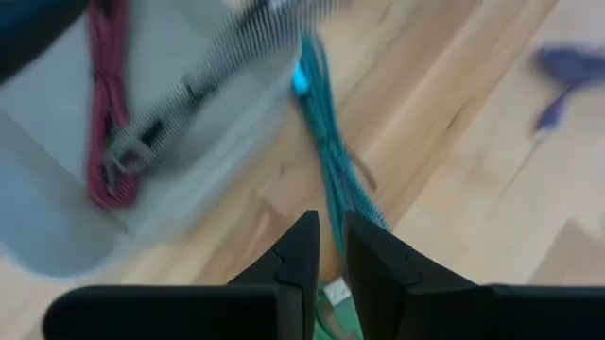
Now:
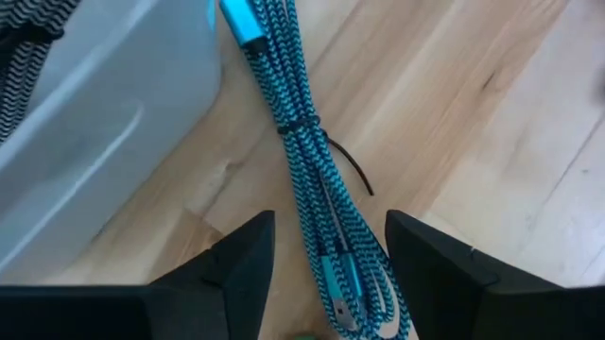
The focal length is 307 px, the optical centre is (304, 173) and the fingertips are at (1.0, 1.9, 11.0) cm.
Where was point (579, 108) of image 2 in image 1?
[518, 140]
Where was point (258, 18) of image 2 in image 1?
[308, 81]
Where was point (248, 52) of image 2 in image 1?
[301, 99]
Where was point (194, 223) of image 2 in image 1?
[258, 201]
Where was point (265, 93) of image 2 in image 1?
[309, 121]
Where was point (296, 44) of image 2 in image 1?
[329, 96]
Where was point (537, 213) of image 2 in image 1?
[490, 210]
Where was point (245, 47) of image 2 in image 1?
[299, 95]
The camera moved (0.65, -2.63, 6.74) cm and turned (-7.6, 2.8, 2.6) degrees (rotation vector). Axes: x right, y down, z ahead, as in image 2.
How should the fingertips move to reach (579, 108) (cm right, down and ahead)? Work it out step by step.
Match in image 1: (518, 140)
Lens distortion: small
Without the rotation = (518, 140) rotated by (7.6, -2.8, -2.6) degrees = (499, 90)
Parallax in x = 499 - 579 = -80 px
Pixels from centre = 499 - 304 = 195 px
Depth = (focal length * move right - pixels from centre * move ahead) / parallax = (307 * 0.65 - 195 * 6.74) / (-80) = (199.55 - 1314.3) / (-80) = -1114.75 / (-80) = 13.9 cm
Right of the camera: about 12.6 cm
Down from the camera: about -3.0 cm
Offset = (right, down, depth) - fingertips = (12.6, -3.0, 13.9) - (1.0, 1.9, 11.0) = (11.6, -4.9, 2.9) cm
If I closed now, would that point be between the fingertips? no
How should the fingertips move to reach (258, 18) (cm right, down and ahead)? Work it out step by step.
Match in image 1: (308, 81)
Lens distortion: small
Without the rotation = (308, 81) rotated by (7.6, -2.8, -2.6) degrees = (287, 35)
Parallax in x = 287 - 258 = 29 px
Pixels from centre = 287 - 304 = -17 px
Depth = (focal length * move right - pixels from centre * move ahead) / parallax = (307 * 0.65 - (-17) * 6.74) / 29 = (199.55 - (-114.58)) / 29 = 314.13 / 29 = 10.8 cm
Right of the camera = (x - centre x) * depth / focal length = (258 - 304) * 10.8 / 307 = -1.6 cm
Down from the camera = (y - centre y) * depth / focal length = (18 - 173) * 10.8 / 307 = -5.5 cm
Offset = (right, down, depth) - fingertips = (-1.6, -5.5, 10.8) - (1.0, 1.9, 11.0) = (-2.6, -7.4, -0.2) cm
If I closed now, would that point be between the fingertips? no
